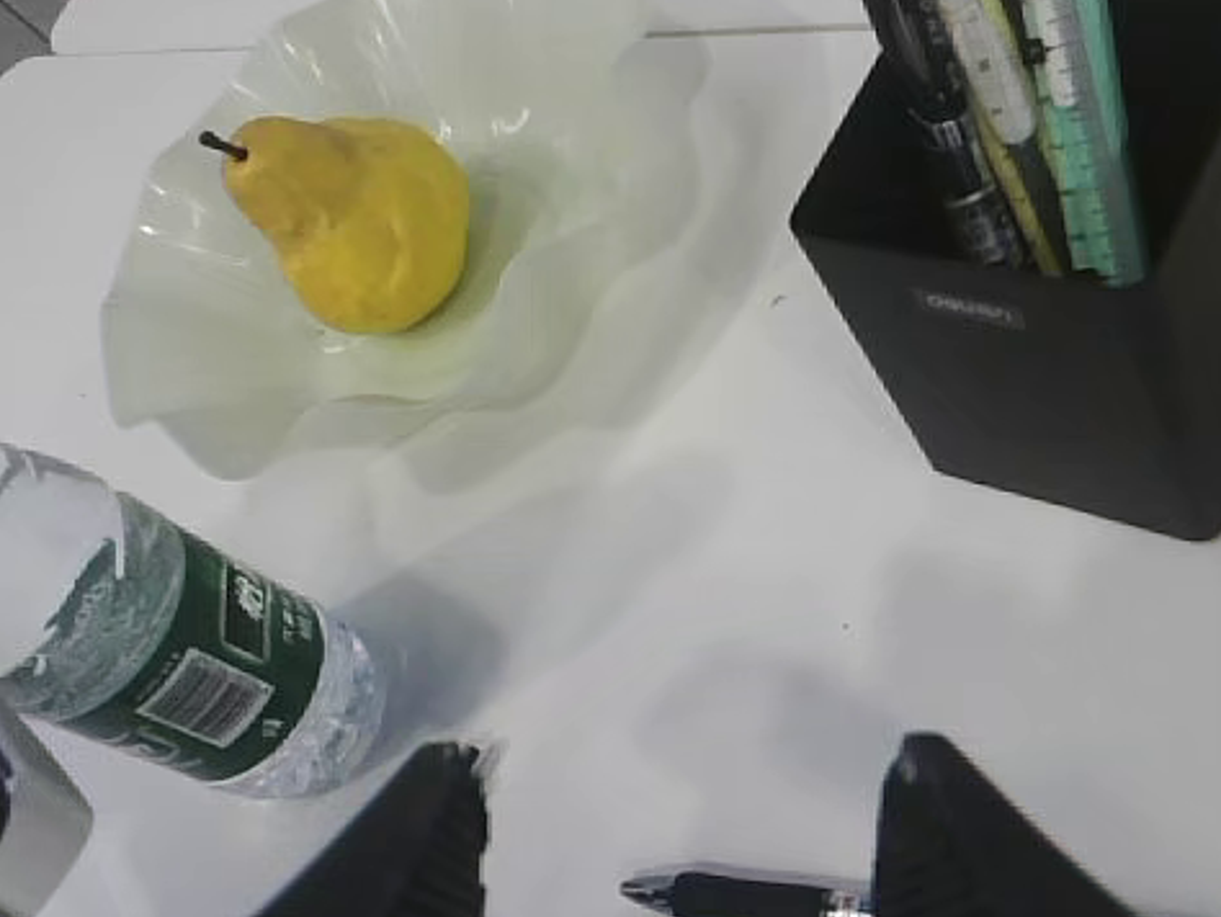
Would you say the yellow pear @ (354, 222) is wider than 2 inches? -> yes
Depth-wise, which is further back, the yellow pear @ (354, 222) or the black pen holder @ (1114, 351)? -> the yellow pear
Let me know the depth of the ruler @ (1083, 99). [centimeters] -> 25.4 centimeters
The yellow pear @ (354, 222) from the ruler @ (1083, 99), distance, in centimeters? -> 24.4 centimeters
